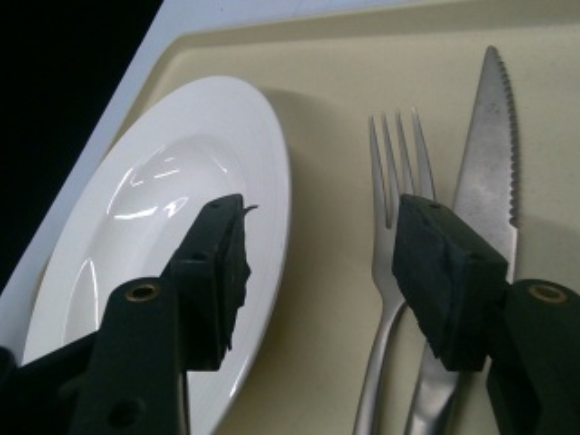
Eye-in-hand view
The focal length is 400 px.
### Which is further into the scene, the serrated knife at pixel (484,154) or the white plate at pixel (167,198)?
(A) the serrated knife
(B) the white plate
B

### Give the 3D distance separating the spot at pixel (550,29) and the serrated knife at pixel (484,154).
(A) 5.3 in
(B) 1.9 in
(C) 3.2 in
B

### Need depth of the spot at pixel (484,127) from the camera.
(A) 3.3 in
(B) 8.3 in
(C) 5.2 in
(D) 13.4 in
C

### Depth estimate for the spot at pixel (548,361), please.
(A) 1.3 in
(B) 3.6 in
(C) 2.2 in
C

